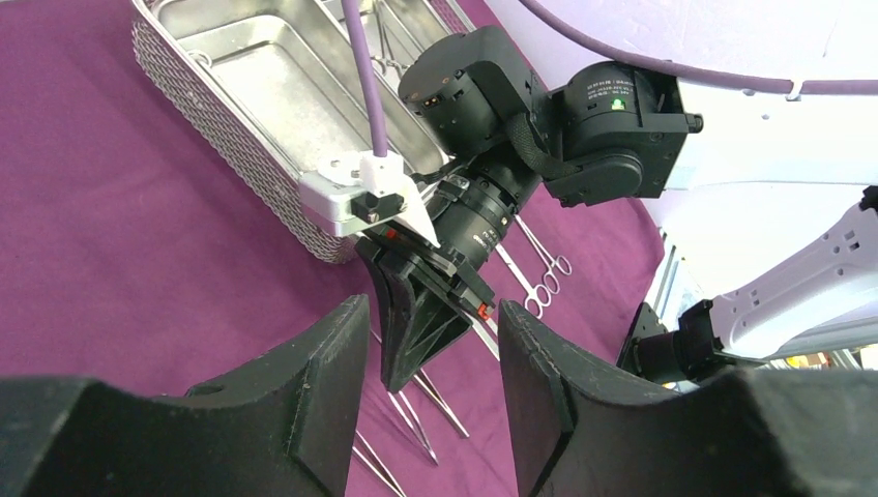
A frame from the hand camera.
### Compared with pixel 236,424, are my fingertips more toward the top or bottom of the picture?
top

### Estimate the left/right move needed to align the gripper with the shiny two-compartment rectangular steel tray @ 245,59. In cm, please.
left by 17.3 cm

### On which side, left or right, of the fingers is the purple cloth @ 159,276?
left

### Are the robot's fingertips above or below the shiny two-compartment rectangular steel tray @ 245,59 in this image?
below

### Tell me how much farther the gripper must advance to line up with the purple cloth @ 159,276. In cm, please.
~9.9 cm

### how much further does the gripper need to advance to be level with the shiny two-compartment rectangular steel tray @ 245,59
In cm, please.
~31.1 cm

